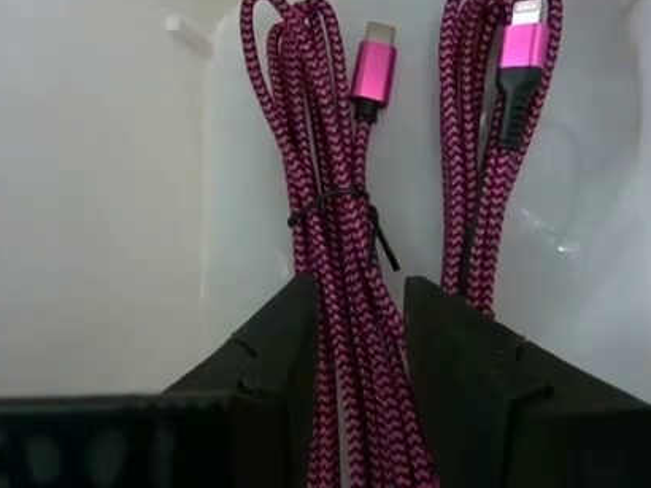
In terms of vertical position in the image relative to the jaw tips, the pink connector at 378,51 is further up.
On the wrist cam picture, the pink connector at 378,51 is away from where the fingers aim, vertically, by 47 mm up.
